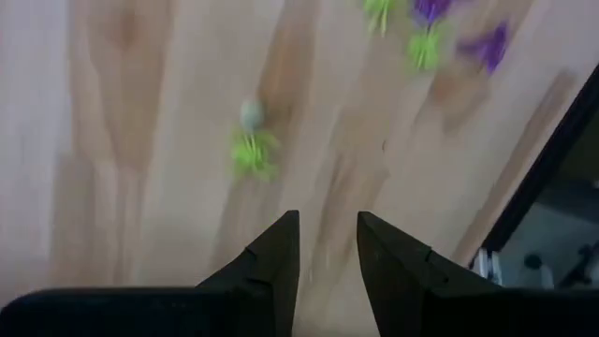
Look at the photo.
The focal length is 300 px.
Work out how far the lime-green spider @ (250, 150) is from the camera's viewpoint. In cm, please. No need to be exact. approximately 16 cm
how far away is the spot at pixel (334, 297) from the camera in this shot
In cm, please. No need to be exact. approximately 22 cm
What is the direct line distance between the lime-green spider @ (250, 150) and the spot at pixel (18, 48)? In cm, please. No need to be exact. approximately 11 cm
Depth of the spot at pixel (282, 62) from the viewer? In cm, please. No need to be exact. approximately 15 cm
